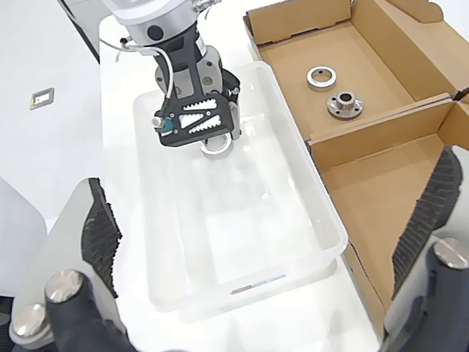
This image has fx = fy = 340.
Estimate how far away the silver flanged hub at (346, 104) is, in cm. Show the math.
Physical size ≈ 5.5 cm
Endpoints: (328, 111), (361, 100)
Size in the image = √((361 − 328)² + (111 − 100)²) = 35 px
Depth = focal length × physical size / size in the image = 340 × 5.5 / 35 = 53.4 cm
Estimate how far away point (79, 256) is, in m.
0.08
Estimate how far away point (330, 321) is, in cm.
37.3
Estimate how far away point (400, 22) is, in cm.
58.2
